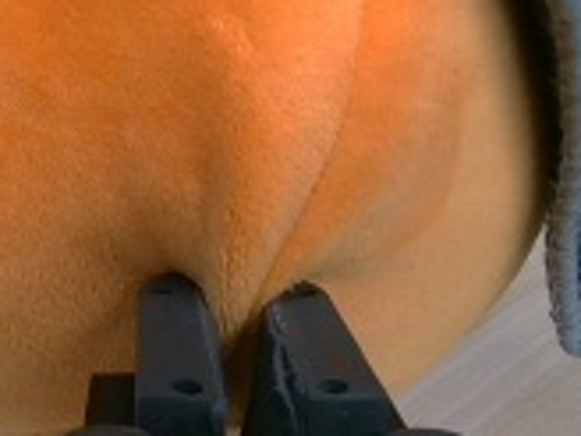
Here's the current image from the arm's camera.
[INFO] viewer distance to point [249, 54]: 10.6cm
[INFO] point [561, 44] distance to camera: 12.7cm
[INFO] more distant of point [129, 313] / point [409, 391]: point [409, 391]
